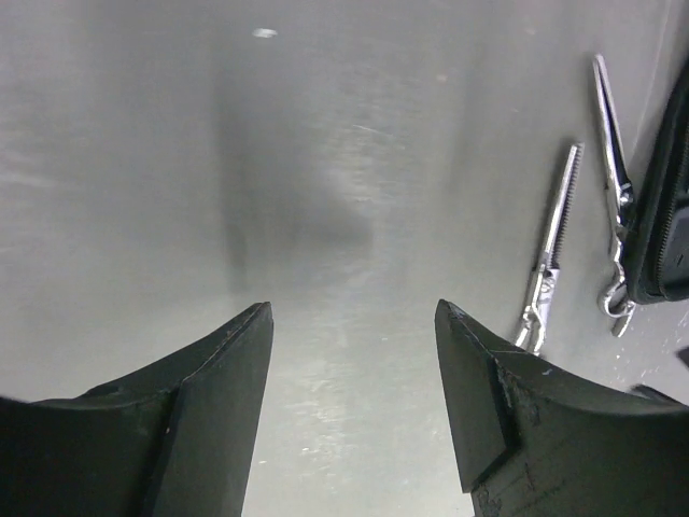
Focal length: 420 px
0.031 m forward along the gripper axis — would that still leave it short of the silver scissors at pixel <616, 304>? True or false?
true
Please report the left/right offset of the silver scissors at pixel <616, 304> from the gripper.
0.156 m to the right
